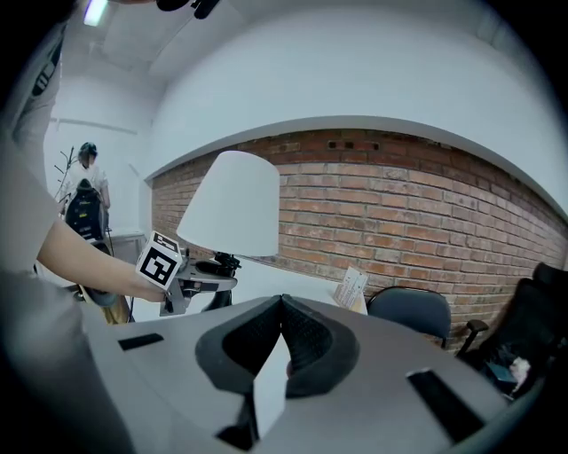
Comparing pixel [242, 109] with pixel [187, 290], the nearer to the camera is pixel [187, 290].
Depth-wise, of pixel [168, 286] and pixel [303, 174], the nearer is pixel [168, 286].
The depth at pixel [387, 314] is 42 centimeters.
